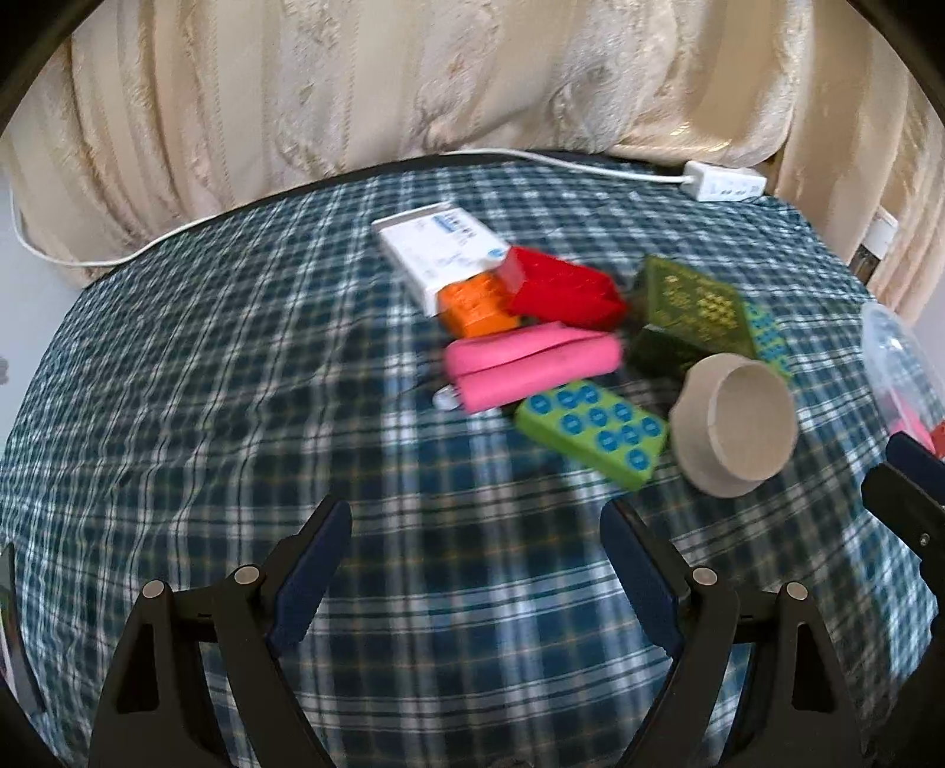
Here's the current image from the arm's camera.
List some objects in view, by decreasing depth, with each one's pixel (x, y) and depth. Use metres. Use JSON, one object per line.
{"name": "white power strip", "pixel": [707, 182], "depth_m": 0.299}
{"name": "white box", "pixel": [433, 247], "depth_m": 0.209}
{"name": "orange block", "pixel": [476, 306], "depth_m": 0.177}
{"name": "green block", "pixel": [771, 347], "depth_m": 0.165}
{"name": "red block", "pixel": [544, 287], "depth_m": 0.157}
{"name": "dark green box", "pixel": [681, 316], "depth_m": 0.153}
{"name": "pink cylinder", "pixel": [523, 377], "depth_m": 0.142}
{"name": "green block", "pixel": [581, 420], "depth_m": 0.142}
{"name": "beige cup", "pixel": [734, 427], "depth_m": 0.120}

